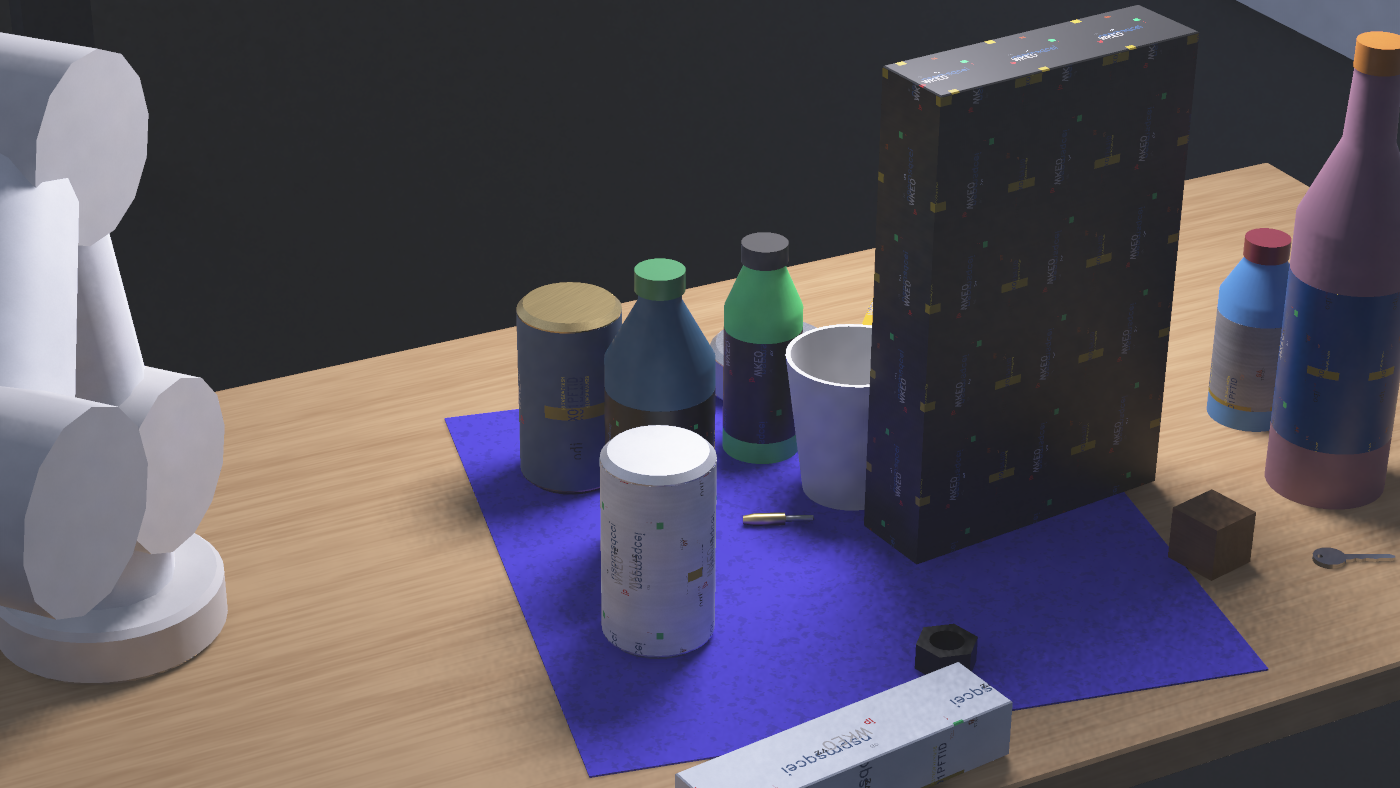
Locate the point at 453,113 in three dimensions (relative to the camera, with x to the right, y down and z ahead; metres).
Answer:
(-0.415, -0.473, 4.612)

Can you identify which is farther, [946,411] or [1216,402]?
[1216,402]

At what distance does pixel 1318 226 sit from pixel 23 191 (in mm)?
773

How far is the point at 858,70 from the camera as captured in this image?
479.8cm

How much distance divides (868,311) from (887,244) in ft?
1.120

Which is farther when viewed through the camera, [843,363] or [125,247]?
[125,247]

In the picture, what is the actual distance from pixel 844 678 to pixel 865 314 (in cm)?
46.8

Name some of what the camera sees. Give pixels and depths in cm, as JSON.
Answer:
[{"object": "plug", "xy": [773, 519], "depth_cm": 170.5}, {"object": "can", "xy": [563, 383], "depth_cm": 169.9}]

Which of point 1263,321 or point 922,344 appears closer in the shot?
point 922,344

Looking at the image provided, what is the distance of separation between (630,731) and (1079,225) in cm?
40.6

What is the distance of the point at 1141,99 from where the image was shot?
1612 mm

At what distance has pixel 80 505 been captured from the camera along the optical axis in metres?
1.265

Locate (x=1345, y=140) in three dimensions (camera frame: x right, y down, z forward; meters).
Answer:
(0.389, -0.153, 1.651)

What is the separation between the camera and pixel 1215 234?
2098mm

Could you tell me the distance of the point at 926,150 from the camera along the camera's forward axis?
5.081 ft

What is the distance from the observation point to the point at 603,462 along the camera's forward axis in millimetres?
1538

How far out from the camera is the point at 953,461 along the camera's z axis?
1649 mm

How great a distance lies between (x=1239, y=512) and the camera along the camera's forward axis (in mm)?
1658
